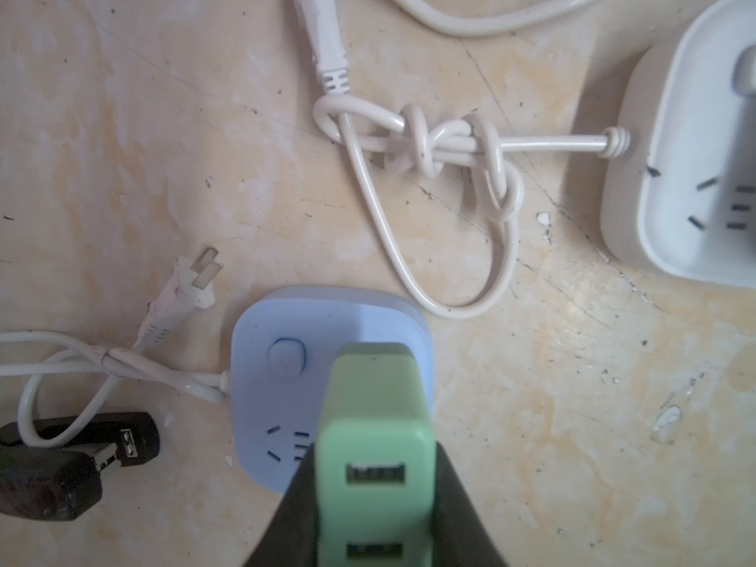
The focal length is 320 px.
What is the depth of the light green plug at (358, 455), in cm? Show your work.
Real size ≈ 2.5 cm
Edge pixels: (314, 455), (436, 455)
Size in pixels = 436 − 314 = 122 px
Depth = focal length × real size / size in pixels = 320 × 2.5 / 122 = 6.6 cm
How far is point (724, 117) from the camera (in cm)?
11.6
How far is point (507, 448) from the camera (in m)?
0.18
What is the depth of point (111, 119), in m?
0.17
